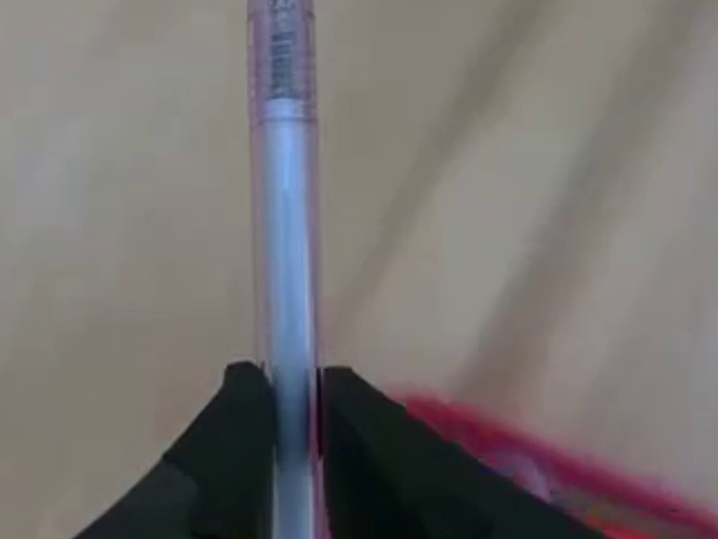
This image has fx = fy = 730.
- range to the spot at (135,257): 21 centimeters
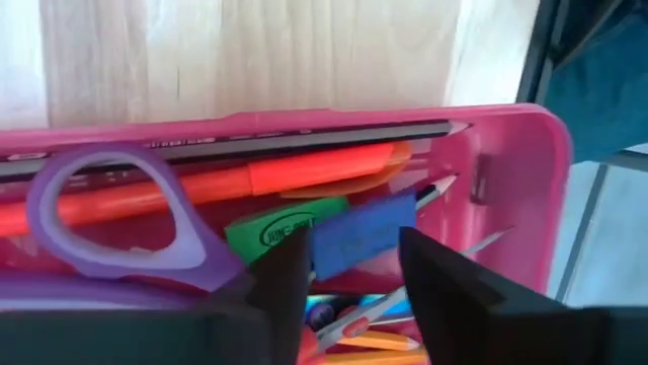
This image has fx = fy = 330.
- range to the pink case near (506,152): 14 centimeters
